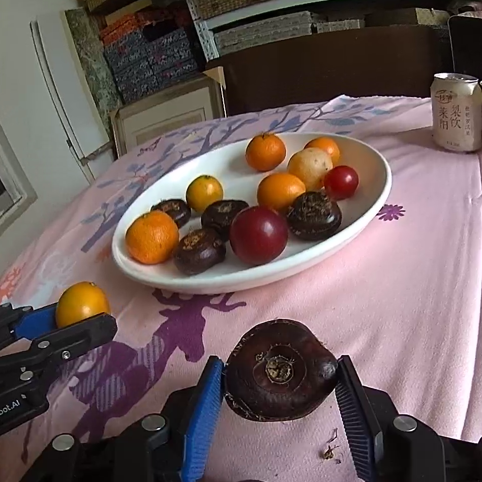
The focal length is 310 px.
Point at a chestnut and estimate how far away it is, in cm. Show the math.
Position in the image: (279, 373)
Opposite edges: (226, 370), (335, 370)
Span in the image = 335 - 226 = 109 px
Real span ≈ 4.0 cm
Depth = focal length × real span / span in the image = 310 × 4.0 / 109 = 11.4 cm
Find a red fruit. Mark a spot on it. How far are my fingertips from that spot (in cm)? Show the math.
Where the fingertips would meet: pixel (283, 371), depth ≈ 12.9 cm
Red fruit: pixel (260, 233), depth ≈ 20.4 cm
Ahead = object depth - fingertip depth = 20.4 - 12.9 = 7.5 cm
Right of the fingertips ≈ -1.5 cm
Down from the fingertips ≈ -7.0 cm
Total distance = √(ahead² + right² + down²) = √(7.5² + (-1.5)² + (-7.0)²) = 10.4 cm
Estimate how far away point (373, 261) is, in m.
0.213
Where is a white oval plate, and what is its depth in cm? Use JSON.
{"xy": [223, 162], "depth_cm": 35.8}
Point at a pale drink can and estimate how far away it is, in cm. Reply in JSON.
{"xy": [455, 93], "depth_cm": 25.4}
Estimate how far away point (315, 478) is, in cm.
12.5
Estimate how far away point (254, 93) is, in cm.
105.8
